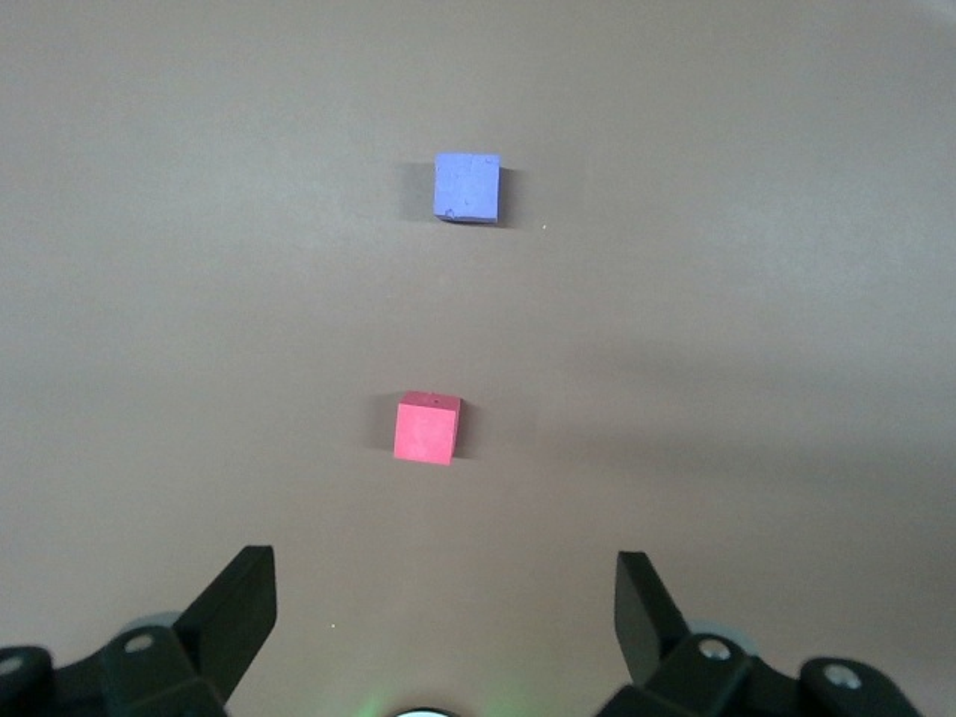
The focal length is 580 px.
What lateral correction lines the TCP up with the pinkish-red cube (centimeters)? Reply in plain English. -> From here, 4.8 cm left.
Determine the axial distance between the fingertips and the pinkish-red cube. Use centimeters. Reply in plain English. -> 43.1 cm.
